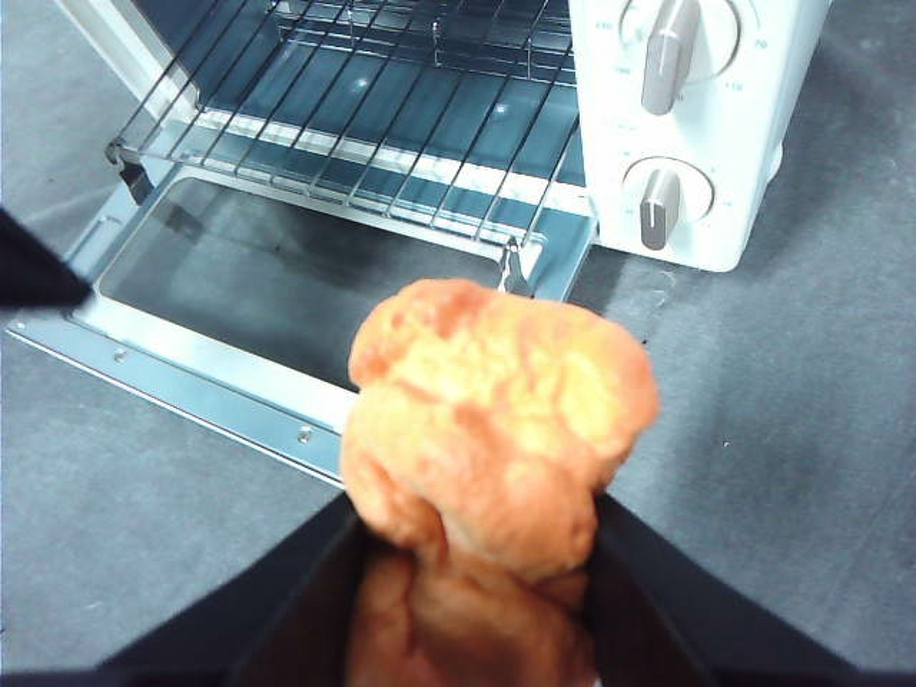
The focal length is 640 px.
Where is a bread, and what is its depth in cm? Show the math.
Pixel: (504, 407)
Edge pixels: (345, 481), (607, 483)
Size in the image = sqrt((607 - 345)^2 + (483 - 481)^2) = 262 px
Real size ≈ 4.1 cm
Depth = focal length * real size / size in the image = 640 * 4.1 / 262 = 10.0 cm
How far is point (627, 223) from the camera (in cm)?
29.9
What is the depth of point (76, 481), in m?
0.357
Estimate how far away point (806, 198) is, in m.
0.344
